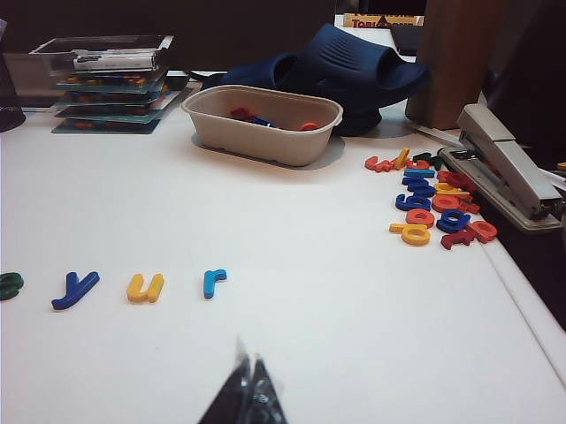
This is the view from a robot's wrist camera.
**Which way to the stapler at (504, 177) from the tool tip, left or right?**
right

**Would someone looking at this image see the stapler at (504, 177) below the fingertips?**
no

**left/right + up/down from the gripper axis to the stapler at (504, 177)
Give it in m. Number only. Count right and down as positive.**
0.207, 0.090

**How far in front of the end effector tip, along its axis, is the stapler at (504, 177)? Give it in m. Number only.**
0.283

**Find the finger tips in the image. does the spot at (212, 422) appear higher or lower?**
lower

